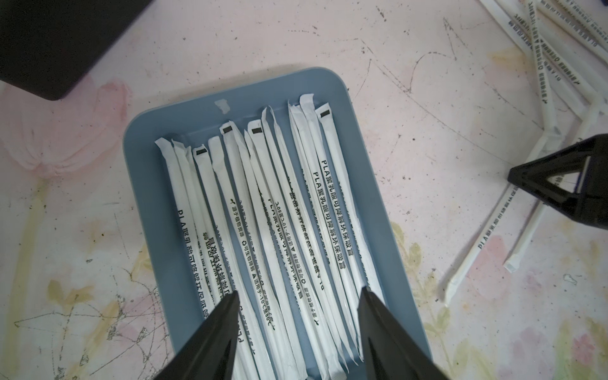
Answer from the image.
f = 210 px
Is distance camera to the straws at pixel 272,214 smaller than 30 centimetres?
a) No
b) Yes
b
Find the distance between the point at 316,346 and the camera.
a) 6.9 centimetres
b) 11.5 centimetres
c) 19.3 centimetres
c
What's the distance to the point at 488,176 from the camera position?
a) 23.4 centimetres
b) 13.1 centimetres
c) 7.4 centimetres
a
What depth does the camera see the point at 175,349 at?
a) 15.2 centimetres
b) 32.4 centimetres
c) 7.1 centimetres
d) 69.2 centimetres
a
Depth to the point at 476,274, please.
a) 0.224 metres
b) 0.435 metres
a
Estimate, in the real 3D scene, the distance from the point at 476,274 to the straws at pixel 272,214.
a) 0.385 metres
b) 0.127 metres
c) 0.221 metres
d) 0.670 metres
c
